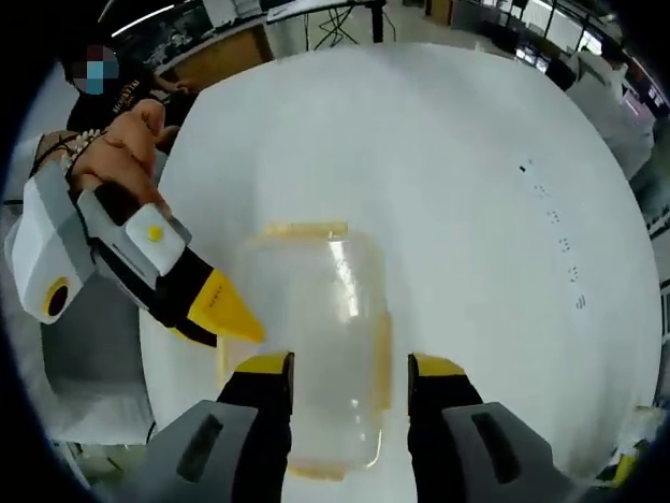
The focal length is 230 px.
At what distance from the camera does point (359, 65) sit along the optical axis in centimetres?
36.0

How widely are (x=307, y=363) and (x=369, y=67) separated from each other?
52.0 centimetres

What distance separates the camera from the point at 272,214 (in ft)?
0.816

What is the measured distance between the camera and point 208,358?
0.659 ft

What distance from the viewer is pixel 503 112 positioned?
277mm

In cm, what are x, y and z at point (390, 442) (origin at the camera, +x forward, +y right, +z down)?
(15.4, 5.0, 18.0)

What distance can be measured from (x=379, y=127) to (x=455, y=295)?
237 millimetres

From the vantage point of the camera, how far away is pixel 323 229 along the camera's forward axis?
0.767 feet

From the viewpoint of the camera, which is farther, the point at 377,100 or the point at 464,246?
the point at 377,100

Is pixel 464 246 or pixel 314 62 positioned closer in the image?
pixel 464 246

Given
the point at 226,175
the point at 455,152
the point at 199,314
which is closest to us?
the point at 199,314

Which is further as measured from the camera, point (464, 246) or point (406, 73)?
point (406, 73)

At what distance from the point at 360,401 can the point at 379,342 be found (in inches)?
2.35

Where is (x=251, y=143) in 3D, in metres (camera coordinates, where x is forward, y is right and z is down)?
(0.300, -0.127, -0.163)

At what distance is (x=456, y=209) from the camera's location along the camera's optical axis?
8.80 inches

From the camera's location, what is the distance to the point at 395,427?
0.159 meters

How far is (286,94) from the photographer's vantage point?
342 mm

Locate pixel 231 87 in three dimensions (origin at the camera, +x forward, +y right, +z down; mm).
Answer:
(403, -257, -397)

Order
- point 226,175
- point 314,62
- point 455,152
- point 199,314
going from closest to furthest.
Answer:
point 199,314, point 455,152, point 226,175, point 314,62

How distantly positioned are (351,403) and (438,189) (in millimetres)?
242

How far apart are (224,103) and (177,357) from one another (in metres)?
0.477

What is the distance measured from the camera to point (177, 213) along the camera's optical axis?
0.277 meters

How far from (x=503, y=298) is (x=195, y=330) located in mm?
282
